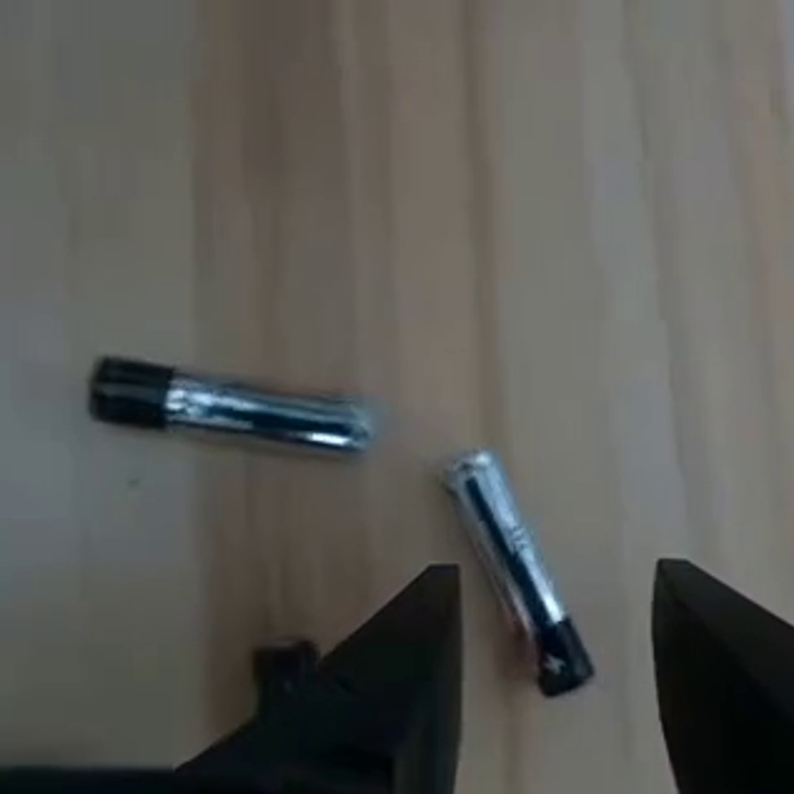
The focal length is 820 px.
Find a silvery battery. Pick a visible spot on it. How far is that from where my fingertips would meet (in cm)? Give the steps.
Where the fingertips would meet: pixel (537, 595), depth ≈ 10.9 cm
Silvery battery: pixel (514, 569), depth ≈ 13.6 cm
Ahead = object depth - fingertip depth = 13.6 - 10.9 = 2.7 cm
Right of the fingertips ≈ -0.1 cm
Down from the fingertips ≈ 0.0 cm
Total distance = √(ahead² + right² + down²) = √(2.7² + (-0.1)² + 0.0²) = 2.7 cm
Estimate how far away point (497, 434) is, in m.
0.14
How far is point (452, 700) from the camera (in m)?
0.09
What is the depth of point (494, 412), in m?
0.15
